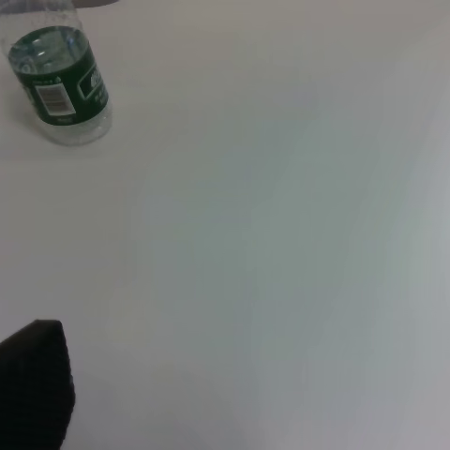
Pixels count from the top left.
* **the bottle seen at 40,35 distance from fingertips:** 35.5 cm
